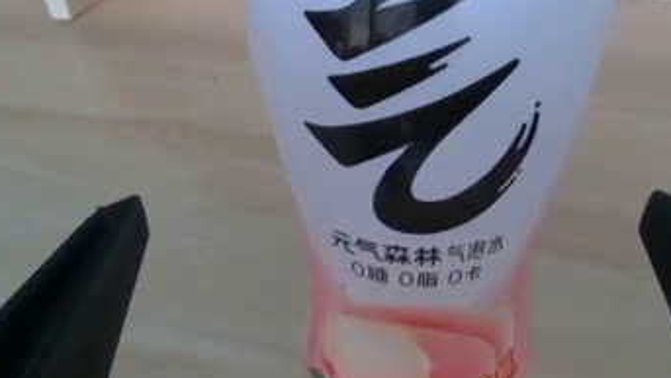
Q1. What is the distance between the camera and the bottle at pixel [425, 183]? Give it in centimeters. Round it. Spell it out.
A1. Eleven centimetres

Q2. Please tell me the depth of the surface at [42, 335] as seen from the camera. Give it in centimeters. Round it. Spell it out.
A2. Nine centimetres

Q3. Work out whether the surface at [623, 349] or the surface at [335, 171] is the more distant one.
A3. The surface at [623, 349]

